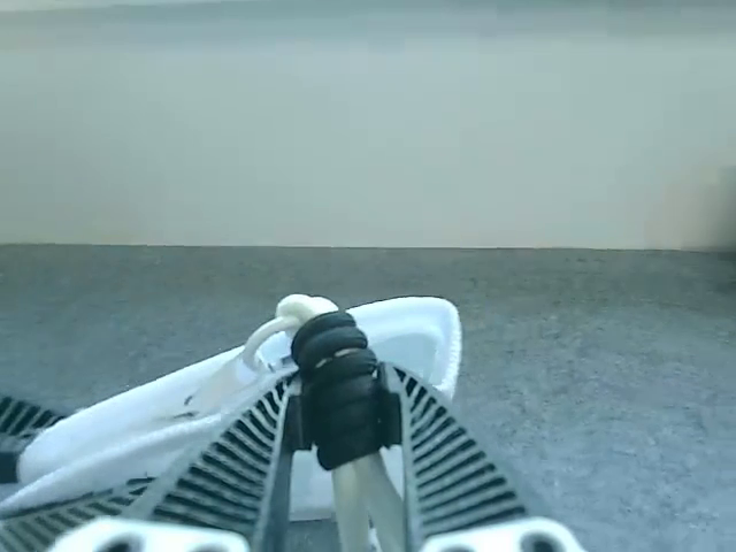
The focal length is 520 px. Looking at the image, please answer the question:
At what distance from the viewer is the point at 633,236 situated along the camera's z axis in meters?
0.55

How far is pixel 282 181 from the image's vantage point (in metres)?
0.53

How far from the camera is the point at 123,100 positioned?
48.7 centimetres

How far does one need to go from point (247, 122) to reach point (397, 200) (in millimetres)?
166

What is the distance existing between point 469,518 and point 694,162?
1.773ft

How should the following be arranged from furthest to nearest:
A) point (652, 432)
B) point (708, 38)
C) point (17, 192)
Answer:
point (17, 192) > point (708, 38) > point (652, 432)

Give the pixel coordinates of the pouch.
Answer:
[421, 328]

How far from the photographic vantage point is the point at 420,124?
0.50m

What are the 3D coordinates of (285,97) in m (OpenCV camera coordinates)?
(-0.090, -0.168, 0.486)

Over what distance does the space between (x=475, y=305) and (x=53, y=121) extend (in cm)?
44.0

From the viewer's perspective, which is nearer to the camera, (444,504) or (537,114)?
(444,504)

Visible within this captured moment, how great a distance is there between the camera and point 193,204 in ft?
1.79

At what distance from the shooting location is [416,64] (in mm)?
471

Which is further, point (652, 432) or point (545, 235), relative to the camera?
point (545, 235)

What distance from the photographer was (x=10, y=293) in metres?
0.52

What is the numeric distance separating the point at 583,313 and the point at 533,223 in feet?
0.42

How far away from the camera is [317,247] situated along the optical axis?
0.56m

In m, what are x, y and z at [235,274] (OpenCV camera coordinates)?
(-0.149, -0.002, 0.527)
